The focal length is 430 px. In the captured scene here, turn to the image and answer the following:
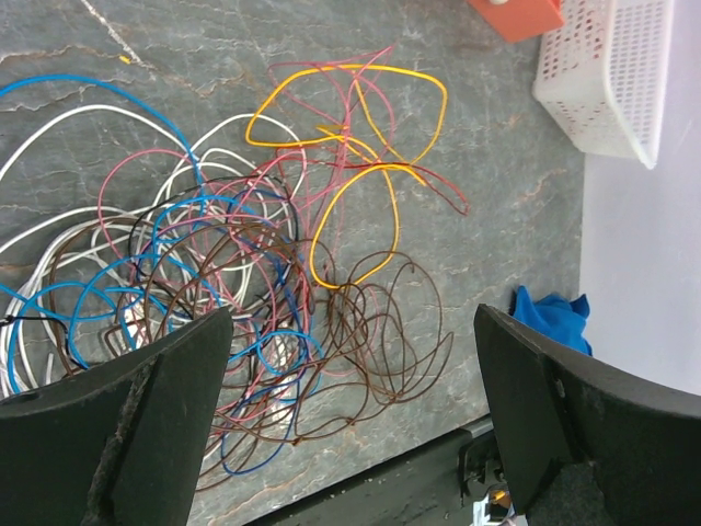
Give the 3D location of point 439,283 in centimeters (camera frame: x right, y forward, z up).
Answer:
(8.6, 44.8, -2.0)

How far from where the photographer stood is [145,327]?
0.813ft

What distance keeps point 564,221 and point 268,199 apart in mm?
543

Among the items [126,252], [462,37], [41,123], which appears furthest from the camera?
[462,37]

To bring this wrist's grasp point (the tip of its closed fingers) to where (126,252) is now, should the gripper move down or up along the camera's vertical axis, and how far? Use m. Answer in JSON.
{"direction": "up", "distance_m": 0.025}

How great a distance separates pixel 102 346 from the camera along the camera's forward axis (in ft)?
0.763

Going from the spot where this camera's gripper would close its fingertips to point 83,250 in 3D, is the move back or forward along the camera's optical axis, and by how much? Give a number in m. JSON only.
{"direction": "forward", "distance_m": 0.075}

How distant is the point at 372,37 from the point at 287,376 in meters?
0.288

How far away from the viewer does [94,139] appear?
0.741 feet

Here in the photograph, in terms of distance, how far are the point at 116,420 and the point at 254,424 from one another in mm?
234

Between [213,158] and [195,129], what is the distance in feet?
0.064

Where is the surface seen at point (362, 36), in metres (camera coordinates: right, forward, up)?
(0.004, 0.357, 0.190)

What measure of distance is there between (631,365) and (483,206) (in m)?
0.439

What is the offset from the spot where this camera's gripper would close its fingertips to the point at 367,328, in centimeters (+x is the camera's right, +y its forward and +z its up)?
(1.1, 22.4, -3.7)

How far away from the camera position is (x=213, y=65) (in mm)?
269

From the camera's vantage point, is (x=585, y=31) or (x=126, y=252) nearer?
(x=126, y=252)

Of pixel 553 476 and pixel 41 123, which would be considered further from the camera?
pixel 41 123

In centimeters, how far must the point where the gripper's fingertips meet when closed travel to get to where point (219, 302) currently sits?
14.9

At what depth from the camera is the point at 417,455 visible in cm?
43.2

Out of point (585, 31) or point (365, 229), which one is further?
point (585, 31)

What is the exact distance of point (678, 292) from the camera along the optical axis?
666 mm

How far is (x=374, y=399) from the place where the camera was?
0.386 metres

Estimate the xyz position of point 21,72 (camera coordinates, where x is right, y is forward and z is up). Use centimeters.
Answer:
(-16.1, 20.4, 9.2)

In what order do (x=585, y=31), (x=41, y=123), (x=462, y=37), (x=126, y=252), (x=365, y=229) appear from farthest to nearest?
(x=585, y=31) > (x=462, y=37) > (x=365, y=229) > (x=126, y=252) > (x=41, y=123)

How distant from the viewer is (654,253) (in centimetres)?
68.7

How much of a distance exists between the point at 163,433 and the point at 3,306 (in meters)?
0.165

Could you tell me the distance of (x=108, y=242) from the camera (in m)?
0.231
